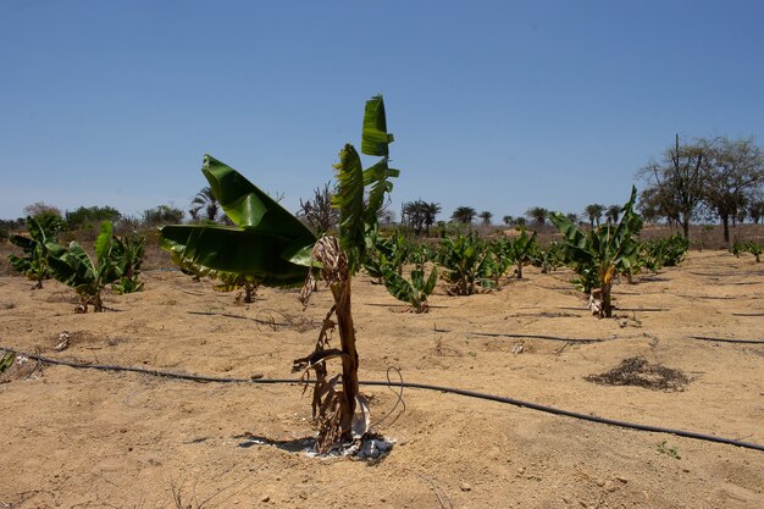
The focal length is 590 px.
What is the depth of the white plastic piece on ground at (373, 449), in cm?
445.3
